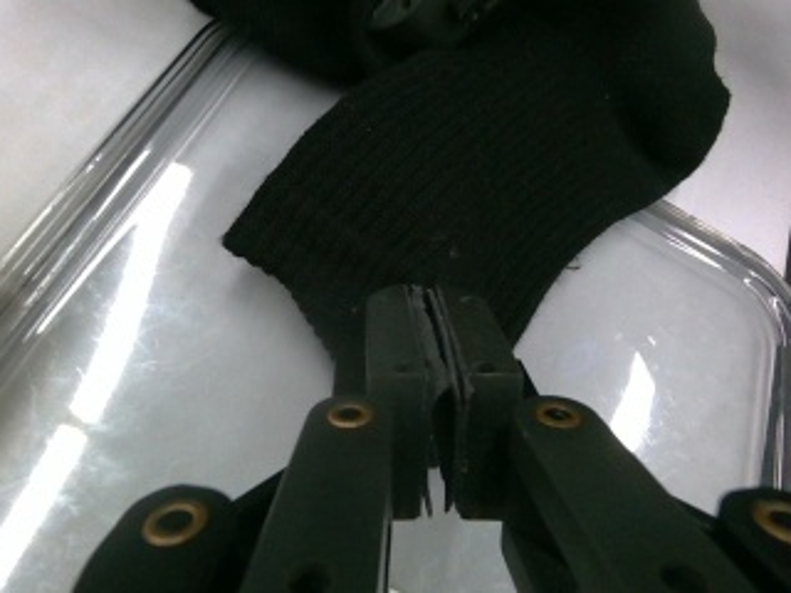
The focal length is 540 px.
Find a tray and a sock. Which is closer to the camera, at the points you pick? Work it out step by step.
Tray: at (710, 371), depth ≈ 15.5 cm
Sock: at (488, 159), depth ≈ 11.7 cm
Depths: 11.7 < 15.5
Answer: sock
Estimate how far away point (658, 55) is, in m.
0.15
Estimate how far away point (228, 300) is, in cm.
12.5
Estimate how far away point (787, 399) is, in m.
0.16
